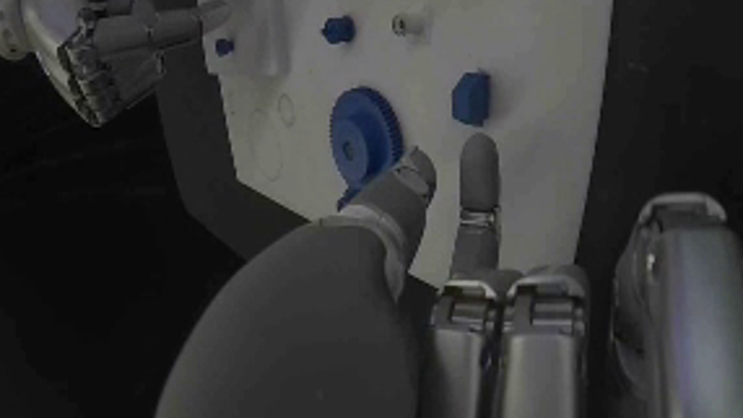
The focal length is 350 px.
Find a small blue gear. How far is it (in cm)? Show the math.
Position in the image: (367, 141)
Endpoints: (334, 149), (397, 118)
Size in the image = √((397 − 334)² + (149 − 118)²) = 70 px
Real size ≈ 4.5 cm
Depth = focal length × real size / size in the image = 350 × 4.5 / 70 = 22.5 cm
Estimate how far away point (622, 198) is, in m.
0.15
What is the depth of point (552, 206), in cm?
16.8
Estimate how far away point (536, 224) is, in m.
0.18
